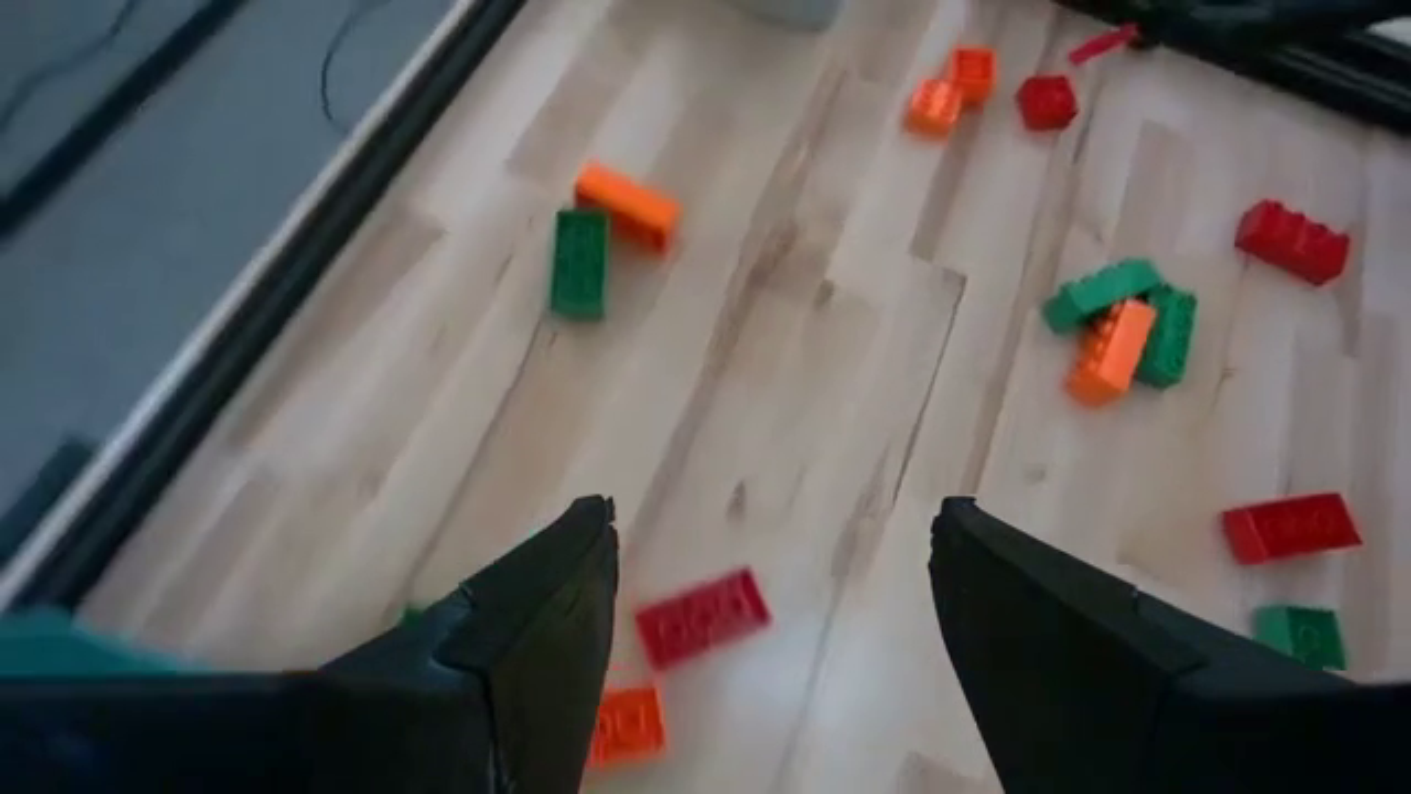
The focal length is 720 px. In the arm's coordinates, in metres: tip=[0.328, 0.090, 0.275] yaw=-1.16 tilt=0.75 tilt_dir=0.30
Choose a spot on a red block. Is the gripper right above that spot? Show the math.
Red block: at (702, 618)
Going straight down, the gripper lands at: (681, 650)
Gap right in the picture ≈ 0.010 m
Gap up in the picture ≈ 0.015 m
Picture right, in the arm's axes = (cos(yaw), sin(yaw)) = (cos(-1.16), sin(-1.16)) = (0.399, -0.917)
Picture up, in the arm's axes = (-sin(yaw), cos(yaw)) = (0.917, 0.399)
Move = gap right × picture right + gap up × picture up = 0.010 × (0.399, -0.917) + 0.015 × (0.917, 0.399) = (0.018, -0.003) m
Target = tip + move = (0.328, 0.090) + (0.018, -0.003) = (0.346, 0.087) m
Length of the move = √(0.018² + (-0.003)²) = 0.018 m
Lined up (within 0.02 m)? 0.018 < 0.02, so yes
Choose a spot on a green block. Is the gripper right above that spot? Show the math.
Green block: at (580, 239)
Going straight down, the gripper lands at: (681, 650)
Gap right in the picture ≈ -0.064 m
Gap up in the picture ≈ 0.231 m
Picture right, in the arm's axes = (cos(yaw), sin(yaw)) = (cos(-1.16), sin(-1.16)) = (0.399, -0.917)
Picture up, in the arm's axes = (-sin(yaw), cos(yaw)) = (0.917, 0.399)
Move = gap right × picture right + gap up × picture up = -0.064 × (0.399, -0.917) + 0.231 × (0.917, 0.399) = (0.186, 0.151) m
Target = tip + move = (0.328, 0.090) + (0.186, 0.151) = (0.514, 0.241) m
Length of the move = √(0.186² + 0.151²) = 0.240 m
Lined up (within 0.02 m)? 0.240 ≥ 0.02, so no
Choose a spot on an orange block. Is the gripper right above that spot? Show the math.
Orange block: at (1114, 340)
Going straight down, the gripper lands at: (681, 650)
Gap right in the picture ≈ 0.255 m
Gap up in the picture ≈ 0.175 m
Picture right, in the arm's axes = (cos(yaw), sin(yaw)) = (cos(-1.16), sin(-1.16)) = (0.399, -0.917)
Picture up, in the arm's axes = (-sin(yaw), cos(yaw)) = (0.917, 0.399)
Move = gap right × picture right + gap up × picture up = 0.255 × (0.399, -0.917) + 0.175 × (0.917, 0.399) = (0.262, -0.164) m
Target = tip + move = (0.328, 0.090) + (0.262, -0.164) = (0.590, -0.074) m
Length of the move = √(0.262² + (-0.164)²) = 0.309 m
Lined up (within 0.02 m)? 0.309 ≥ 0.02, so no
